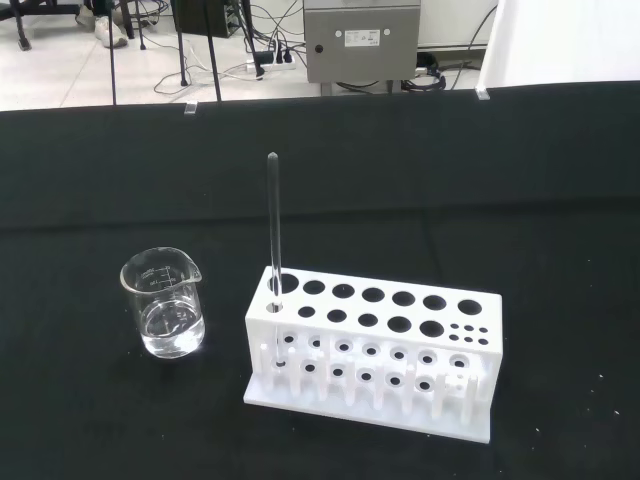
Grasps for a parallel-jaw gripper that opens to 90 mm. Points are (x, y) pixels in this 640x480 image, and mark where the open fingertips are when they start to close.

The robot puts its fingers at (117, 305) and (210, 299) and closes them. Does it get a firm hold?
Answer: Yes

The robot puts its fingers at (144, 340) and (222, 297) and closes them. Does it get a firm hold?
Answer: No

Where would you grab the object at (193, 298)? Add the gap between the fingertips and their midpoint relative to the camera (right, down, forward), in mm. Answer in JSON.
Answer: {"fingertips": [[117, 303], [208, 277]], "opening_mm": 90, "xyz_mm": [-158, 49, 608]}

